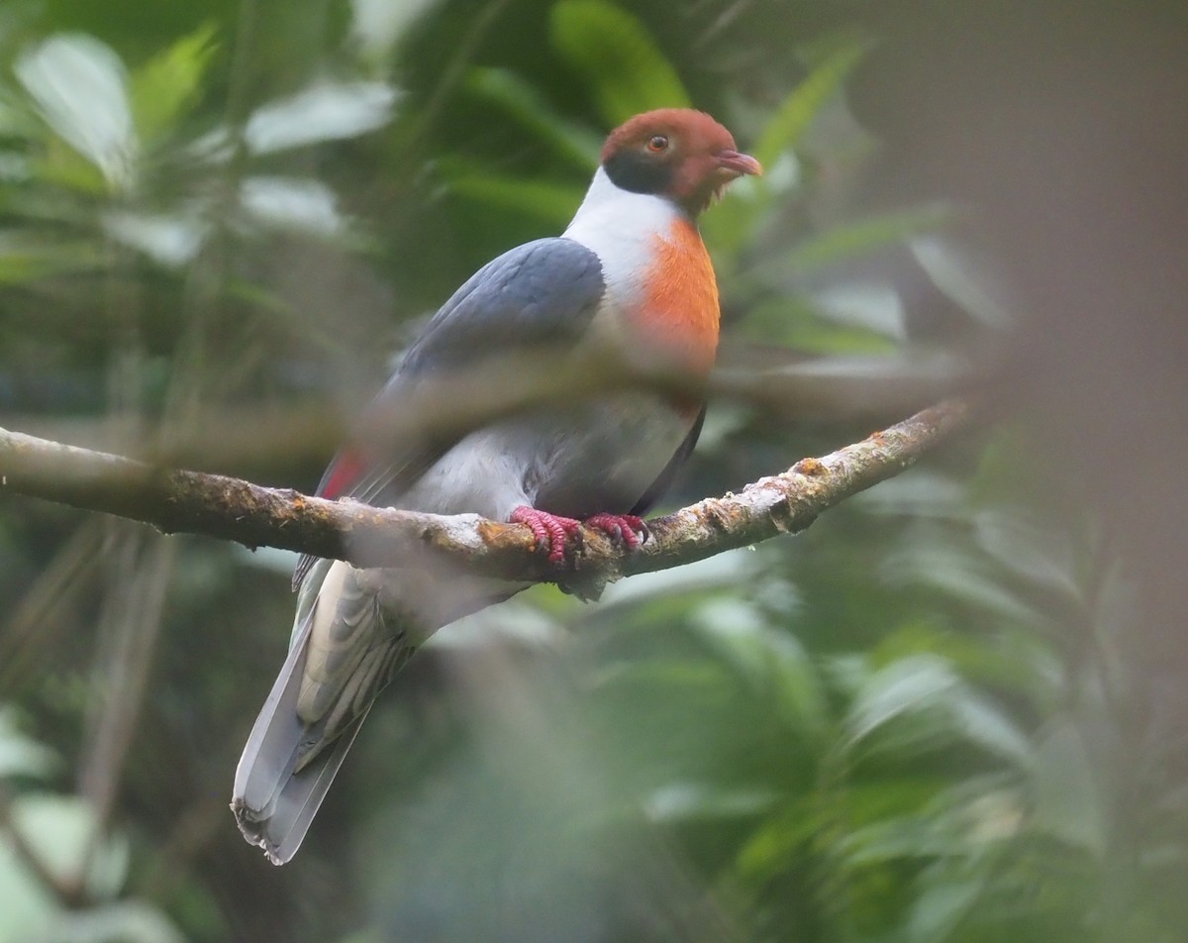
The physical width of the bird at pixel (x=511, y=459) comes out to 11.2 centimeters.
